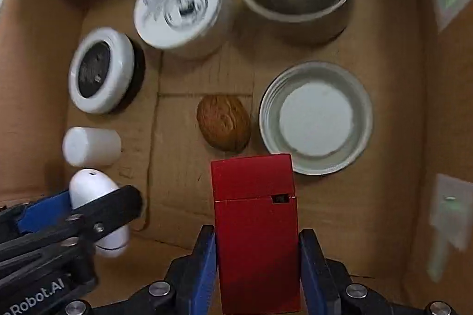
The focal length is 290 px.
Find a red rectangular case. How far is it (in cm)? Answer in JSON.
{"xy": [257, 232], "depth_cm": 11.4}
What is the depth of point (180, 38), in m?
0.17
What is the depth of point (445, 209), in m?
0.12
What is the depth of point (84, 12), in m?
0.23
